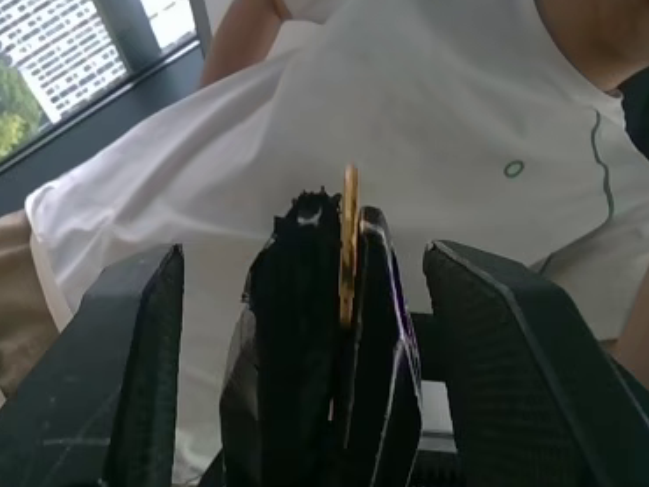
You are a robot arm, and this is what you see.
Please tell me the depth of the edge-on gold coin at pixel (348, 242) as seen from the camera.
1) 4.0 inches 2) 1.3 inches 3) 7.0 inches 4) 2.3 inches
1) 4.0 inches
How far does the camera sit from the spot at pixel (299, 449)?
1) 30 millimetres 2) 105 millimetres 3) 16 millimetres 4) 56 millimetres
2) 105 millimetres
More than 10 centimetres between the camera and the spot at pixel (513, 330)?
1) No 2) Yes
1) No
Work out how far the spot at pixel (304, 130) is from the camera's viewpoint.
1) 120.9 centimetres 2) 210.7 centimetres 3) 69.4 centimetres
3) 69.4 centimetres
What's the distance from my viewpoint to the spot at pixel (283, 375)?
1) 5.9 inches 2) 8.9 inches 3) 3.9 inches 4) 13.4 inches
3) 3.9 inches
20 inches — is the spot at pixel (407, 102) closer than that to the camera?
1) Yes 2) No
2) No
